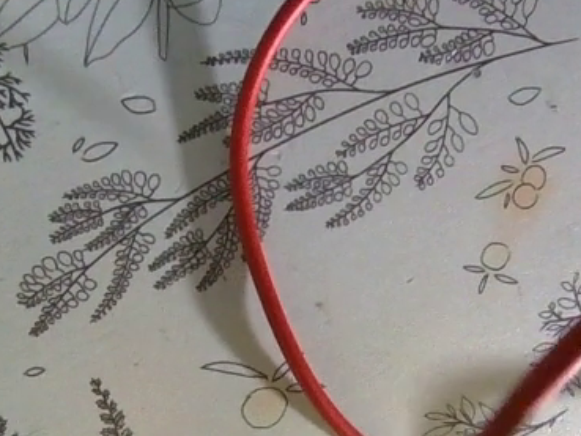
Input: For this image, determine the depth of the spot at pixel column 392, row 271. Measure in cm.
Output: 11.4
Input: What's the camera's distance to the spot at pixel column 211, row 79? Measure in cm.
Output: 10.6
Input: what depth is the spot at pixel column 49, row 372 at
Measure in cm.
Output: 10.4
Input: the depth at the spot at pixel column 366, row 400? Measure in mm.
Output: 114
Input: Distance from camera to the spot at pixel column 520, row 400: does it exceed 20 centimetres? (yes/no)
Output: No
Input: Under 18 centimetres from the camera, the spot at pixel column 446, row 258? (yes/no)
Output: Yes
